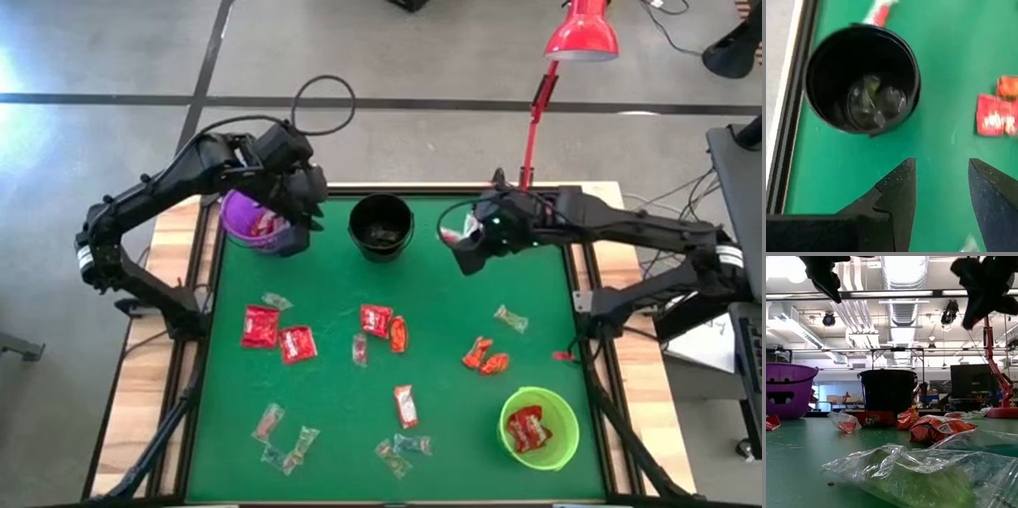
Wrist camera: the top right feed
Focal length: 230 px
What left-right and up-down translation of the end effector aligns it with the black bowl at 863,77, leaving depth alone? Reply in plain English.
The move is 11.2 centimeters left and 0.5 centimeters up.
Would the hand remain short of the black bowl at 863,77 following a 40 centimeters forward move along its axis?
No
